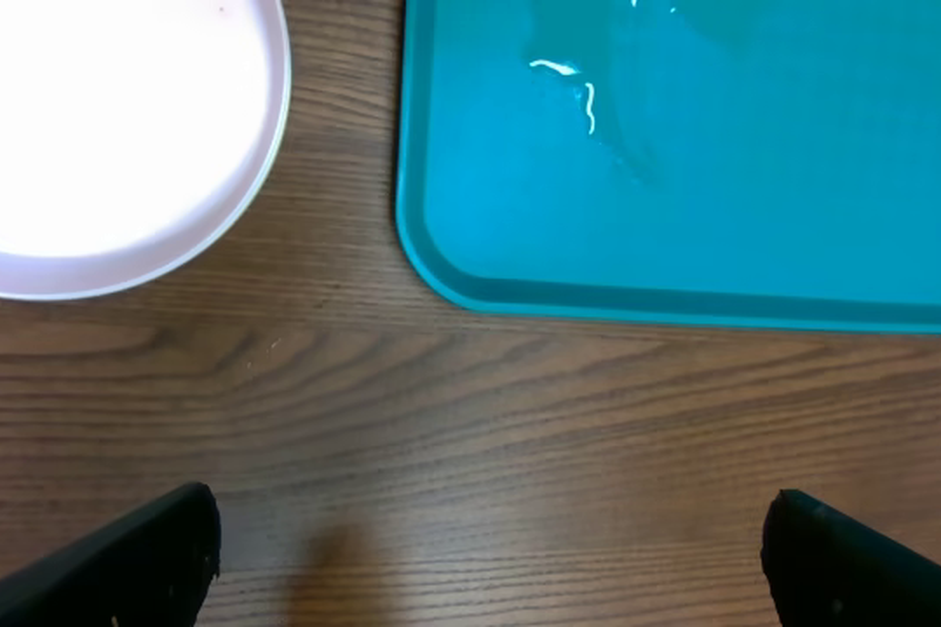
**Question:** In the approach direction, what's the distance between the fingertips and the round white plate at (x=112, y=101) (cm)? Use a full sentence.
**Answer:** To be level with the round white plate at (x=112, y=101), the gripper must still advance 17.2 centimeters.

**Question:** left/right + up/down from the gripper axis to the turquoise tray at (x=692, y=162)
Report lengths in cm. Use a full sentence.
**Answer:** Pointing the fingers straight at the turquoise tray at (x=692, y=162) calls for a shift of 10.5 centimeters right and 1.4 centimeters up.

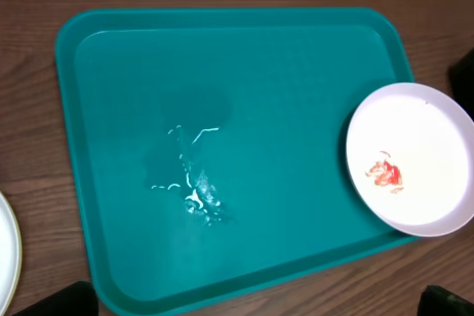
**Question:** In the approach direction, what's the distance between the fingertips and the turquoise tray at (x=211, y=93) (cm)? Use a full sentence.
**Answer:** To be level with the turquoise tray at (x=211, y=93), the gripper must still advance 29.5 centimeters.

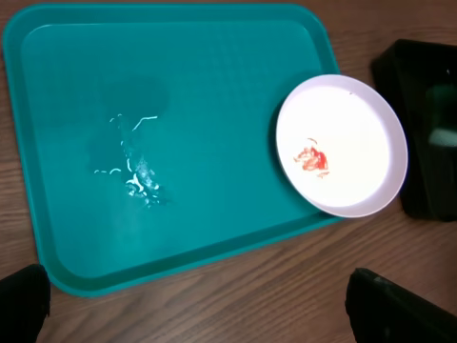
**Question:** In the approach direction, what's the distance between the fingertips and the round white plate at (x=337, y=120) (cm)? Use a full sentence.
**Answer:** To be level with the round white plate at (x=337, y=120), the gripper must still advance 33.8 centimeters.

